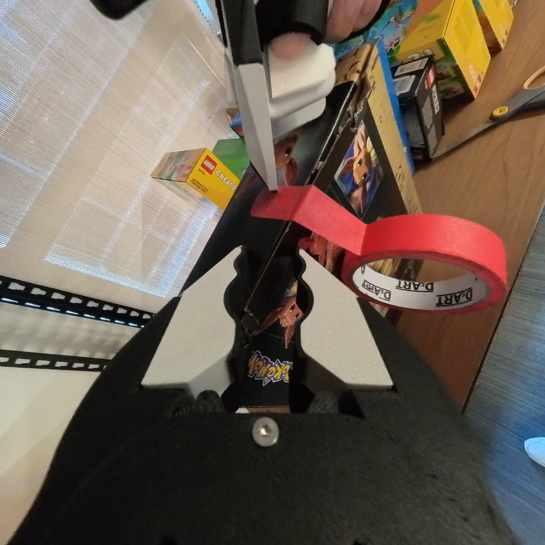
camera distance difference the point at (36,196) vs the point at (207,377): 34.3cm.
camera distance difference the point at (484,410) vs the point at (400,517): 100.7cm.
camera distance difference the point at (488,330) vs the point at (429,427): 21.9cm.
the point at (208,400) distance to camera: 5.9cm.
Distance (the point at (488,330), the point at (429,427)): 31.3cm.
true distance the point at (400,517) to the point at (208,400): 4.4cm.
